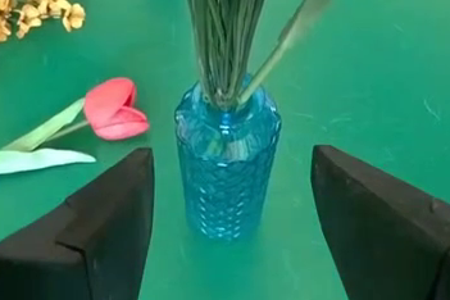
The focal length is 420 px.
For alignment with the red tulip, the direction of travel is left.
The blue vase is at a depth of 7.8 in.
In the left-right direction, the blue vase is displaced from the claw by 0.4 in right.
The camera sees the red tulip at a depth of 12.7 in.
